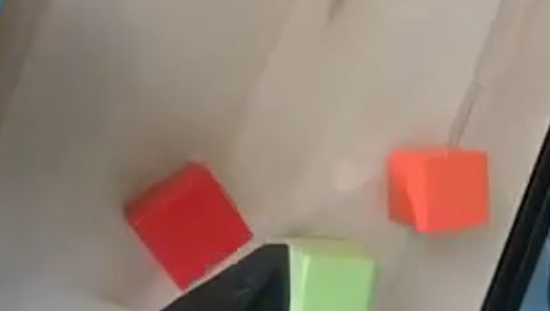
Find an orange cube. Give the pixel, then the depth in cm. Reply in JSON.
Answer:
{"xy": [441, 190], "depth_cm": 25.1}

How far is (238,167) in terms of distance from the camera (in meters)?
0.256

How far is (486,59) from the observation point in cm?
28.3

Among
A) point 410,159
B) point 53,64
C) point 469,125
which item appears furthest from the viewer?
point 469,125

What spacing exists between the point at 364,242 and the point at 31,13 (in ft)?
0.494

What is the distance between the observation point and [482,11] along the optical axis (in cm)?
28.0

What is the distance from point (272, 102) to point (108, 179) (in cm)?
6.6

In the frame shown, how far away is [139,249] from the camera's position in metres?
0.248

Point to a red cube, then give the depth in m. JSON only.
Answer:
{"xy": [189, 222], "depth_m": 0.224}

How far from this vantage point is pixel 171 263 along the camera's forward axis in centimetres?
22.4

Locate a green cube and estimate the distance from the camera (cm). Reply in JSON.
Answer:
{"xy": [329, 291], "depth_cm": 23.7}

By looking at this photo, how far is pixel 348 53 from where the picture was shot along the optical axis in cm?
26.3

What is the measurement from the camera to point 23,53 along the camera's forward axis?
23.0cm

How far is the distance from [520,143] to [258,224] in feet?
0.421

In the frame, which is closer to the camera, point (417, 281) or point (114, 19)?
point (114, 19)

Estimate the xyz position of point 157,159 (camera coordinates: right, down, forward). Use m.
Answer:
(-0.041, 0.002, 0.247)

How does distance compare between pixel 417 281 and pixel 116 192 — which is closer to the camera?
pixel 116 192

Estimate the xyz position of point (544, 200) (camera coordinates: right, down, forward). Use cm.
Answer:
(13.0, 2.2, 30.1)

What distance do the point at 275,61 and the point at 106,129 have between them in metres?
0.066

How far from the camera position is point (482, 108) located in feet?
0.937
